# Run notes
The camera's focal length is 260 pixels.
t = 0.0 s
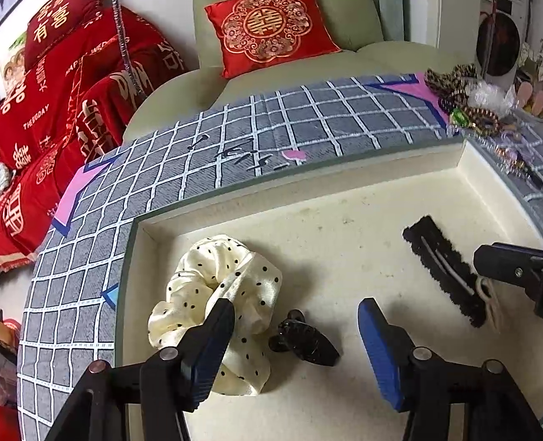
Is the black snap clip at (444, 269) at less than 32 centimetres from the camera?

yes

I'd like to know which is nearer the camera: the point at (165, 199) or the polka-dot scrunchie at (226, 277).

the polka-dot scrunchie at (226, 277)

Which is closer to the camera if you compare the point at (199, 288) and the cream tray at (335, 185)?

the point at (199, 288)

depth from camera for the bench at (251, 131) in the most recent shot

29.0 centimetres

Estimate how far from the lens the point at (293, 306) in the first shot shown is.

15.0 centimetres

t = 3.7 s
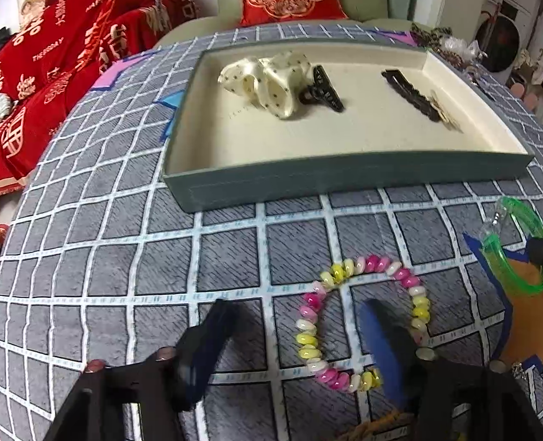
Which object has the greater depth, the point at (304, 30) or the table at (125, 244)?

the point at (304, 30)

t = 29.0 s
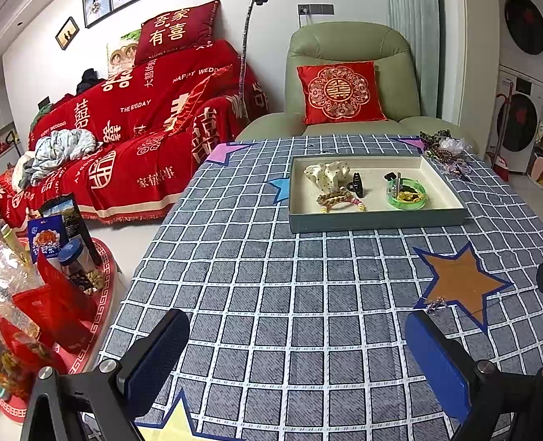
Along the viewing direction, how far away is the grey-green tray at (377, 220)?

35.7 centimetres

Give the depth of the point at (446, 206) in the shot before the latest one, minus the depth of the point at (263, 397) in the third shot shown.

-5.6 centimetres

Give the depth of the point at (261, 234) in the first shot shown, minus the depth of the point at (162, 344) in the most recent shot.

10.6 centimetres

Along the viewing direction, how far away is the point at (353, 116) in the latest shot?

114.1 centimetres

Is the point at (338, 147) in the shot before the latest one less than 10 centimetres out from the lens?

no

